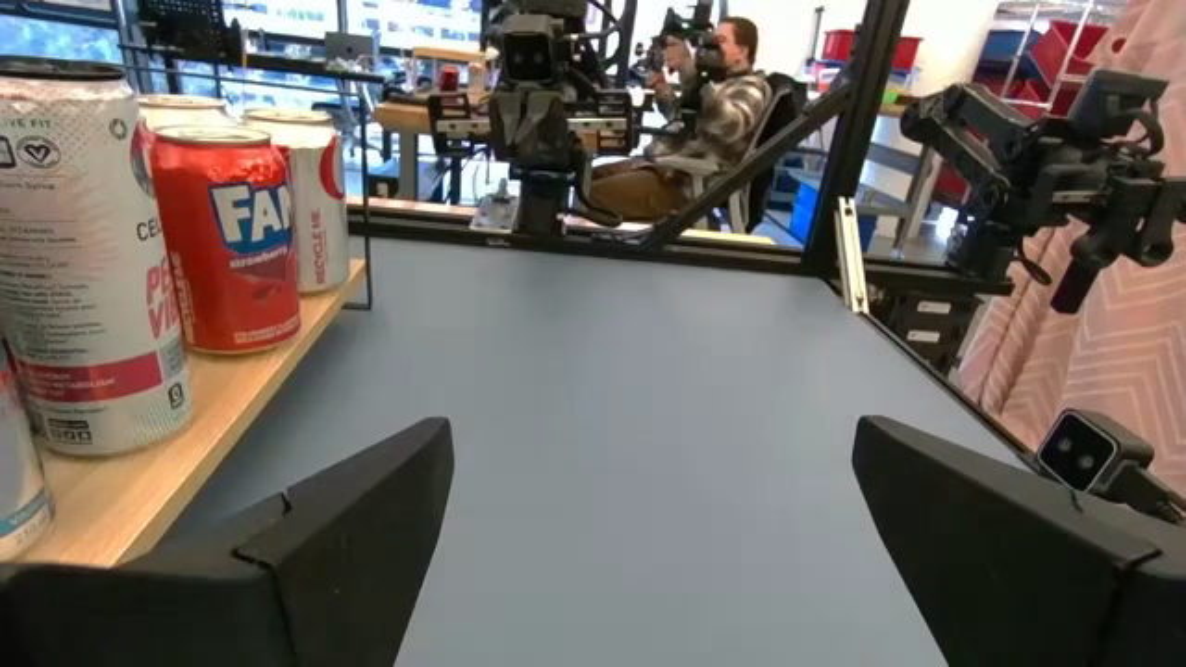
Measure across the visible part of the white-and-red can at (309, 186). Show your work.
True span: about 12.7 cm
Edge pixels: (284, 110), (342, 282)
Apparent span = sqrt((342 - 284)^2 + (282 - 110)^2) = 182 px
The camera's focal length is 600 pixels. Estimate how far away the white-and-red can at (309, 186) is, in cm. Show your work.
Distance from the camera = focal length * true span / apparent span = 600 * 12.7 / 182 = 41.9 cm
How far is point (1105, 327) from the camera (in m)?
1.90
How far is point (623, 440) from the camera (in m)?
0.41
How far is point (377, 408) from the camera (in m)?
0.40
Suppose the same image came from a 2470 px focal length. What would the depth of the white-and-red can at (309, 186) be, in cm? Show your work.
Distance from the camera = focal length * true span / apparent span = 2470 * 12.7 / 182 = 172.4 cm
